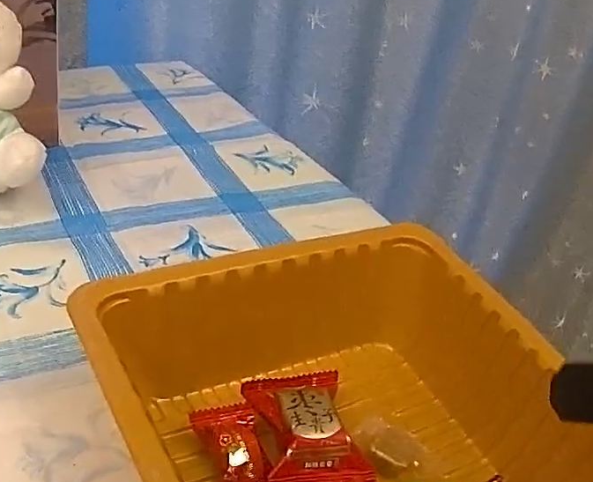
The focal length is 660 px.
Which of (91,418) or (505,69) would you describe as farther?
(505,69)

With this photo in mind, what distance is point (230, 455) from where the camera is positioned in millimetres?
285

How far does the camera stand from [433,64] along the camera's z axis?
818 millimetres

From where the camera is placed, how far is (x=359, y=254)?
1.207 ft

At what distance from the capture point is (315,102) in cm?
82.3

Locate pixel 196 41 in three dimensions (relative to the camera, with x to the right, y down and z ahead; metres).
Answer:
(-0.113, -0.239, 0.755)

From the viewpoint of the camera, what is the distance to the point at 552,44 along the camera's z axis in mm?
884

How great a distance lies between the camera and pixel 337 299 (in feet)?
1.210

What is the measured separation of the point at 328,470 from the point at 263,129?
15.51 inches

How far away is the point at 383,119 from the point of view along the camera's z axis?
2.714 ft

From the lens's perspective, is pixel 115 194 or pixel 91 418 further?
pixel 115 194

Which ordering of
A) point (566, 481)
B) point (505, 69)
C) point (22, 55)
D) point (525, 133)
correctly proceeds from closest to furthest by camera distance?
1. point (566, 481)
2. point (22, 55)
3. point (505, 69)
4. point (525, 133)

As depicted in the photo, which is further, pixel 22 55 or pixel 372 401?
pixel 22 55

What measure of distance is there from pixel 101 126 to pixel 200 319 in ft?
1.032

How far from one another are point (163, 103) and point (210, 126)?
0.070 metres

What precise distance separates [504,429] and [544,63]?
2.377 feet

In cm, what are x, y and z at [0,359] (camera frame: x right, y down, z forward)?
(-15.9, 6.2, 32.6)

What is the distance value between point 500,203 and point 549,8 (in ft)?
1.063

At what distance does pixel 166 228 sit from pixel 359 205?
0.159 meters

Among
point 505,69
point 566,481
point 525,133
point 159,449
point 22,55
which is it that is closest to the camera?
point 159,449

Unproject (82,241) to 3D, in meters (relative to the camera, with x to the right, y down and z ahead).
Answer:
(-0.142, -0.002, 0.424)

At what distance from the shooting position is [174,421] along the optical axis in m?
0.317

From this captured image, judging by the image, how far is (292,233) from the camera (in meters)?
0.473
